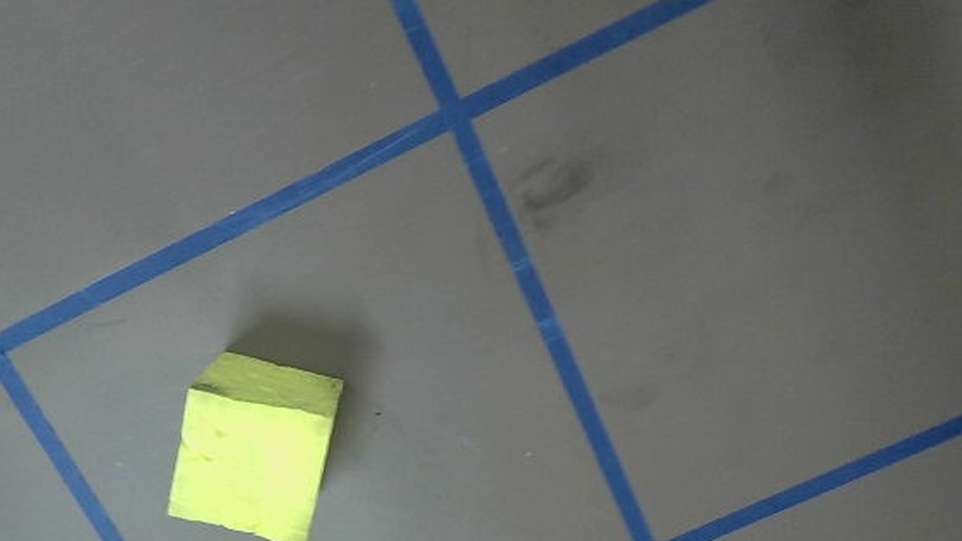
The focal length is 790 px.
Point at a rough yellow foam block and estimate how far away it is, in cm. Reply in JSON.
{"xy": [261, 418], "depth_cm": 33.3}
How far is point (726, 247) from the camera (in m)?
0.373
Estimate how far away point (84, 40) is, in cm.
34.5
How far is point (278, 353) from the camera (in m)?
0.383
